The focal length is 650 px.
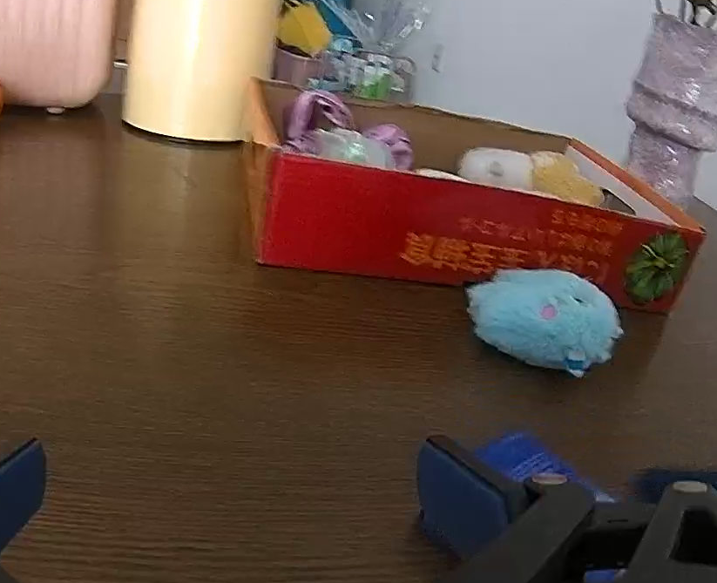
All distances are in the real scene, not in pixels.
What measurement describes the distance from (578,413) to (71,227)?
30.7 centimetres

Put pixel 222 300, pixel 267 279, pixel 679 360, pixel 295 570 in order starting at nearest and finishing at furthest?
1. pixel 295 570
2. pixel 222 300
3. pixel 267 279
4. pixel 679 360

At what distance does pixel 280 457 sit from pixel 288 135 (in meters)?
0.331

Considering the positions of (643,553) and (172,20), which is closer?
(643,553)

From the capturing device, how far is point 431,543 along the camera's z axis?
0.219m

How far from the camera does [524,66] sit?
1501 mm

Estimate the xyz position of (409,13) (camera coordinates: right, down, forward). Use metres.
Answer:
(0.217, -1.016, 2.255)

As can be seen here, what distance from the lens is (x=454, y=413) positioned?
11.48 inches

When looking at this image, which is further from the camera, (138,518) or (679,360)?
(679,360)

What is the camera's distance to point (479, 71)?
1.731 m

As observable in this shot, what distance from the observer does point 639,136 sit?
2.498 feet

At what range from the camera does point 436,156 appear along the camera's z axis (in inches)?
23.21

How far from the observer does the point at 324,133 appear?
1.517 feet

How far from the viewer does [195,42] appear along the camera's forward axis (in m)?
0.517

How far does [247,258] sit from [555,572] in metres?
0.317

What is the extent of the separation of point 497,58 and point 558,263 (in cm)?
137.4

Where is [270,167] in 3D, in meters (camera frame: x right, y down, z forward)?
(-0.047, -0.067, 0.347)

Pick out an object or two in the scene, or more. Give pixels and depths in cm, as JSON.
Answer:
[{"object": "fluffy blue plush", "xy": [544, 315], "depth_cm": 33.1}, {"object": "brown table", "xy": [106, 311], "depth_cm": 29.6}, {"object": "red cardboard box", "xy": [419, 228], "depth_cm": 38.0}]
